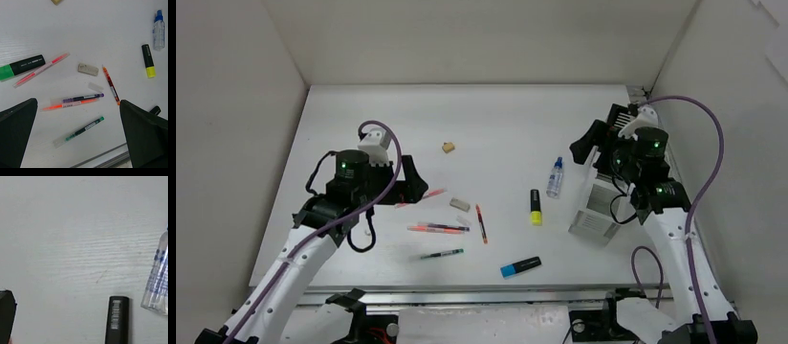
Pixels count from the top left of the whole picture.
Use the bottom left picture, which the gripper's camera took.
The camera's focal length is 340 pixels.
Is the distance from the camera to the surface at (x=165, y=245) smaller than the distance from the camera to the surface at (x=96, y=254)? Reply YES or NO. YES
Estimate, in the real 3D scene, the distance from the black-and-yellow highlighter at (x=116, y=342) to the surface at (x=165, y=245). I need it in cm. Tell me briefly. roughly 12.0 cm
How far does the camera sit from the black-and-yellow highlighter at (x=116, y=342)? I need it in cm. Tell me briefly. Somewhere near 37.5 cm.
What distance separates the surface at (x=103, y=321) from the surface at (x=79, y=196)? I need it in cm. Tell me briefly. About 16.9 cm, straight-line.
